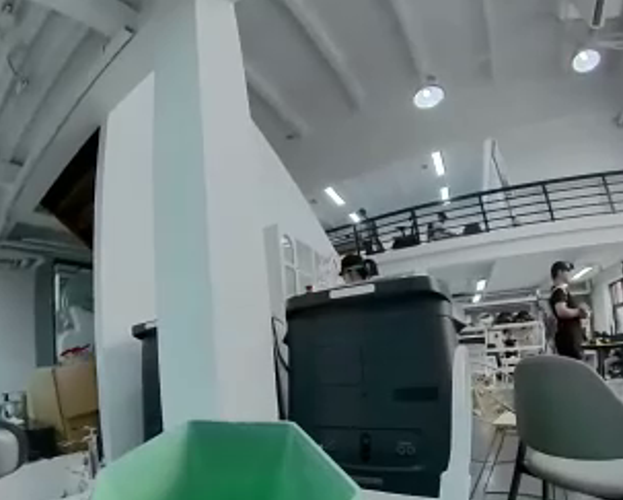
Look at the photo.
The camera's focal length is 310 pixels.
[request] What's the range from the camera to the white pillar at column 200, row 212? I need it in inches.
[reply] Approximately 28.4 in.
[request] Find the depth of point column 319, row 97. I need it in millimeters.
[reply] About 5525 mm.
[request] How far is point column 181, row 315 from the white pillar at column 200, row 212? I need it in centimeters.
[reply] About 25.1 cm, straight-line.
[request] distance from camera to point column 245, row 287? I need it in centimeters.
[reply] The depth is 77.1 cm.
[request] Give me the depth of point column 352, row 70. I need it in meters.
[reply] Depth: 5.108 m.
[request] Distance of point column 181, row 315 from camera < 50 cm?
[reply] No.
